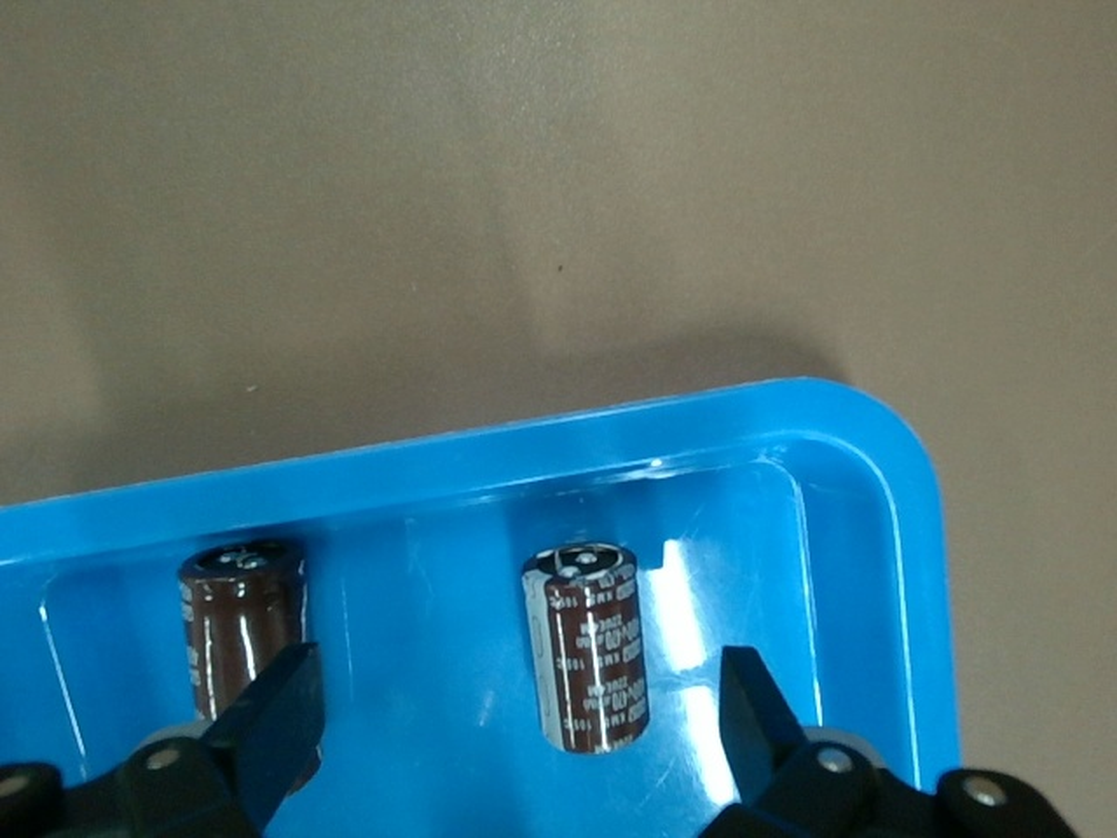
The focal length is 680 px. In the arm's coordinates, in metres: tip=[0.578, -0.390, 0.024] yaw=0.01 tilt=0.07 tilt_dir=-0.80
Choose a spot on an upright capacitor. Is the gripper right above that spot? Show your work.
Upright capacitor: at (592, 648)
Where the gripper would land: (523, 629)
Error right in the picture ≈ 0.017 m
Error up in the picture ≈ 0.008 m (as if seen from straight overhead; perspective puts the point's pixel below the landing spot)
Picture right, in the arm's axes = (cos(yaw), sin(yaw)) = (cos(0.01), sin(0.01)) = (1.000, 0.010)
Picture up, in the arm's axes = (-sin(yaw), cos(yaw)) = (-0.010, 1.000)
Move = error right * picture right + error up * picture up = 0.017 * (1.000, 0.010) + 0.008 * (-0.010, 1.000) = (0.017, 0.008) m
Goal = tip + move = (0.578, -0.390) + (0.017, 0.008) = (0.595, -0.382) m
Distance to move = sqrt(0.017^2 + 0.008^2) = 0.019 m
Lined up (within 0.02 m)? 0.019 < 0.02, so yes
